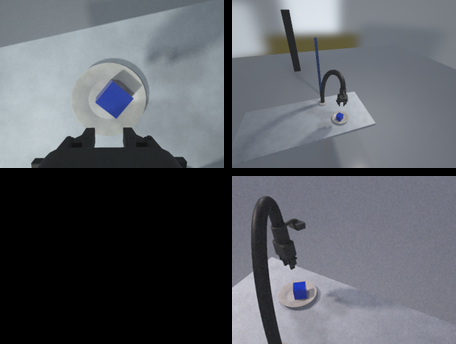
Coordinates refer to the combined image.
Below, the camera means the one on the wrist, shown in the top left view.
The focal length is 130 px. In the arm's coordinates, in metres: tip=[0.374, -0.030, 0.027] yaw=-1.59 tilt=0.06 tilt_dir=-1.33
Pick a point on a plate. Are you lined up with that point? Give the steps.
Plate: at (93, 88)
Where the gripper would land: (105, 108)
Error right in the picture ≈ -0.025 m
Error up in the picture ≈ 0.031 m
Picture right, in the arm's axes = (cos(yaw), sin(yaw)) = (cos(-1.59), sin(-1.59)) = (-0.019, -1.000)
Picture up, in the arm's axes = (-sin(yaw), cos(yaw)) = (1.000, -0.019)
Move = error right × picture right + error up × picture up = -0.025 × (-0.019, -1.000) + 0.031 × (1.000, -0.019) = (0.031, 0.024) m
New position = tip + move = (0.374, -0.030) + (0.031, 0.024) = (0.405, -0.006) m
Length of the move = √(0.031² + 0.024²) = 0.039 m
Lined up (within 0.02 m)? 0.039 ≥ 0.02, so no
